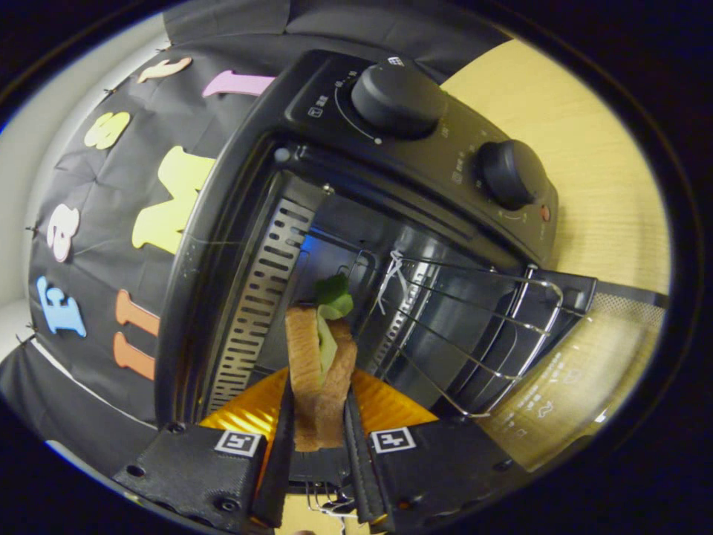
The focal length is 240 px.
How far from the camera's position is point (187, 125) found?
51.8 centimetres

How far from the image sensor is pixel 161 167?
0.516m

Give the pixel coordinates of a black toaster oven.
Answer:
(431, 148)

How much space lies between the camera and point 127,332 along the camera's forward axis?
49.7 cm

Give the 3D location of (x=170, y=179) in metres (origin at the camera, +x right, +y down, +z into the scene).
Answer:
(-0.535, -0.315, 0.522)

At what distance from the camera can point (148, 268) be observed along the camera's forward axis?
516 mm

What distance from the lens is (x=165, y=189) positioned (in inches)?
20.50

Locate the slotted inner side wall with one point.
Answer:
(263, 297)

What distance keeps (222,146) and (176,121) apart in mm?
296

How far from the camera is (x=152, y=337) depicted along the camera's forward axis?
1.683 feet

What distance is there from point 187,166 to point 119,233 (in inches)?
13.63

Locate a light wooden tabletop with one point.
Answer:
[587,148]

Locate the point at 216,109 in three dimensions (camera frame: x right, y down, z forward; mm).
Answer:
(-407, -590, 514)

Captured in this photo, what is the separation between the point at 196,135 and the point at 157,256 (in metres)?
0.451

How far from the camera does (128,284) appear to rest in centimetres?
50.4

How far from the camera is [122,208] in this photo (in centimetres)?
49.5

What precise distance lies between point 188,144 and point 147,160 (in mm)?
177
